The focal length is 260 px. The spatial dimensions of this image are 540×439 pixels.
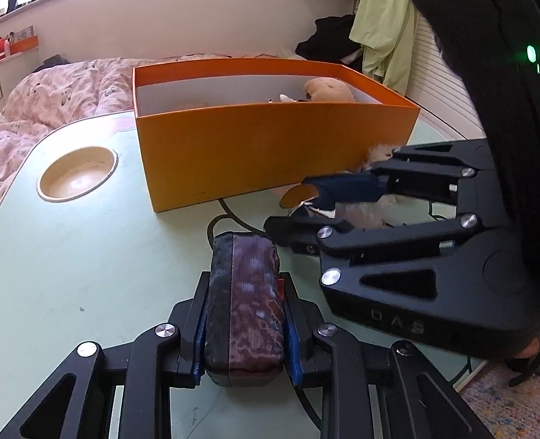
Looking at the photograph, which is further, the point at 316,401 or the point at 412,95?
the point at 412,95

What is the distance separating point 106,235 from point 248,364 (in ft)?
0.374

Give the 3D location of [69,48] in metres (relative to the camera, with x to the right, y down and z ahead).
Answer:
(-0.977, -0.869, 0.801)

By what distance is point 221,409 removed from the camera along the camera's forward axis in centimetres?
8.4

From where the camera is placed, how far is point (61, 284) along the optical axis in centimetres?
10.3

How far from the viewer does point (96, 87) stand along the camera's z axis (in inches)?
22.63

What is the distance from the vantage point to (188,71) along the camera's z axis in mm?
200

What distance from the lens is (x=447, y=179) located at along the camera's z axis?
10.3 cm

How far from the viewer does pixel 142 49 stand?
0.976 m

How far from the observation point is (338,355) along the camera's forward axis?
6.7cm

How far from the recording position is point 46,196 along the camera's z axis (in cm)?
14.3

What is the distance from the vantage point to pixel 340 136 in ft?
0.564

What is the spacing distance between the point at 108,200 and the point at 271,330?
0.459 feet

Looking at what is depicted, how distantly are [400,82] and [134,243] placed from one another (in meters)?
1.136

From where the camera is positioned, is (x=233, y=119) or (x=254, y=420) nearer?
(x=254, y=420)

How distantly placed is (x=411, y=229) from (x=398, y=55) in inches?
42.63

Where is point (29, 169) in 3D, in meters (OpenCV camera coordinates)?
(-0.222, -0.047, 0.162)

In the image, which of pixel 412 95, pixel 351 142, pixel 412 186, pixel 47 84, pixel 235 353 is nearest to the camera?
pixel 235 353

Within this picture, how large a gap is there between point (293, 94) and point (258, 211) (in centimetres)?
16.6

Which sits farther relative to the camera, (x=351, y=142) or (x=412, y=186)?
(x=351, y=142)

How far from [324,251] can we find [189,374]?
6.5 cm

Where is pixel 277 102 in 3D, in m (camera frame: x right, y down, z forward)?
(0.005, -0.063, 0.132)

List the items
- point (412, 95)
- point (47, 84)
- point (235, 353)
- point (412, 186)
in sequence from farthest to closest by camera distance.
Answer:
point (412, 95) → point (47, 84) → point (412, 186) → point (235, 353)
